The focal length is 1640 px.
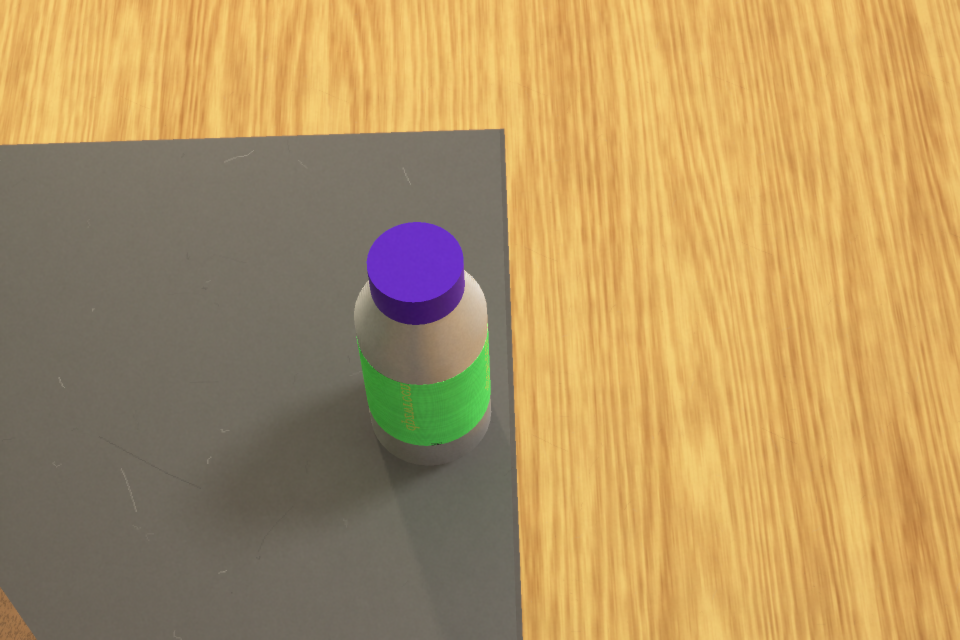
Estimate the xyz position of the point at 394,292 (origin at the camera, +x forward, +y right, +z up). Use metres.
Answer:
(0.499, -0.026, 0.008)

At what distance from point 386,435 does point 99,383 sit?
111 mm

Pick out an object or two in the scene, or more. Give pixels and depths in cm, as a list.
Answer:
- bottle (423, 346): 51.3 cm

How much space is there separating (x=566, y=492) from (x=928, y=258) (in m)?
0.414

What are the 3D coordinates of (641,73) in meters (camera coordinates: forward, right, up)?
(1.640, 0.162, 0.247)

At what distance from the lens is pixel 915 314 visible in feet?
4.855

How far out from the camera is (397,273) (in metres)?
0.503

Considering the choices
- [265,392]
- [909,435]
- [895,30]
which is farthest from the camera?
[895,30]

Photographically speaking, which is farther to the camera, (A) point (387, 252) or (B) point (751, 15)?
(B) point (751, 15)

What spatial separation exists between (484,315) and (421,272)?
34 millimetres

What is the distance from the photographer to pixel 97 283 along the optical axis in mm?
619

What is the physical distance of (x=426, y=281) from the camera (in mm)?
501

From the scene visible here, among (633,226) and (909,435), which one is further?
(633,226)

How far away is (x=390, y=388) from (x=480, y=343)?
33mm

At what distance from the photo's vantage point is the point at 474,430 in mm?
567

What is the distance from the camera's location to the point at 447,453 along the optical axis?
22.39 inches

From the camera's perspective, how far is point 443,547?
0.558 m

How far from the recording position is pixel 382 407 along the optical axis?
55.0 centimetres
